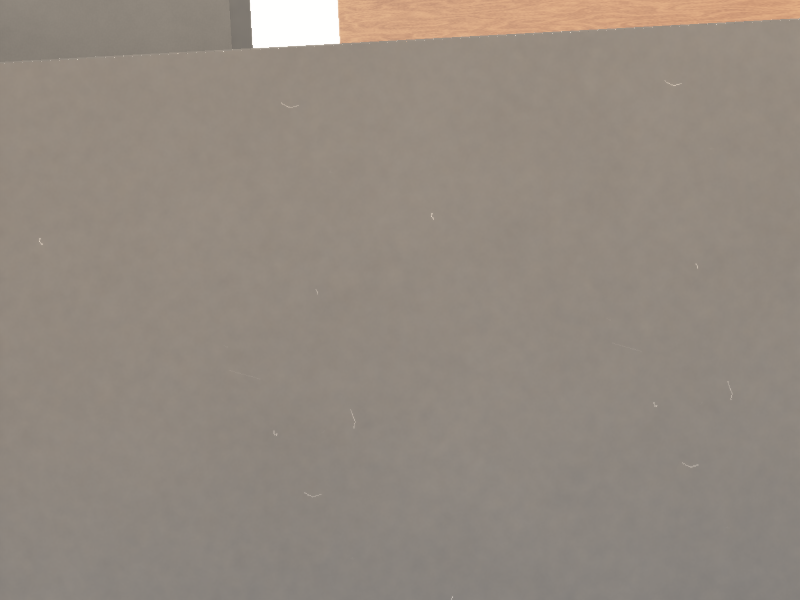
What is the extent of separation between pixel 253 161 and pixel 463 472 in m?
0.10

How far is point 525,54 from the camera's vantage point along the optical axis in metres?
0.72

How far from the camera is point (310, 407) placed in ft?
2.37

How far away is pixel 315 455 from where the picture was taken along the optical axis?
72.4 cm

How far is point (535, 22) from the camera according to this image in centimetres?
547.8

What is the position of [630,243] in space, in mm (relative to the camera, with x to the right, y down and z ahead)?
(61, -15, 732)

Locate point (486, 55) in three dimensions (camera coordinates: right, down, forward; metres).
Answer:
(0.023, -0.064, 0.722)

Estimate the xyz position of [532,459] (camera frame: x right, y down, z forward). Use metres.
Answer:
(0.035, 0.042, 0.733)

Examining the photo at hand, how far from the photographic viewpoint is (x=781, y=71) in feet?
2.41

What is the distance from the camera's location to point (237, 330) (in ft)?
2.35

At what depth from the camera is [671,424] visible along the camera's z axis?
2.421 feet

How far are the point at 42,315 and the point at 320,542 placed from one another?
9.4cm

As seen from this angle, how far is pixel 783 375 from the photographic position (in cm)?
74.1

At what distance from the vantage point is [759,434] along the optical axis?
2.434ft

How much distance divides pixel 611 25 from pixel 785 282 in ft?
14.96

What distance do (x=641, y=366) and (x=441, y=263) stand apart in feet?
0.20

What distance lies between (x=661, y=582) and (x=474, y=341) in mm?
83

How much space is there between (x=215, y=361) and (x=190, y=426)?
0.71 inches
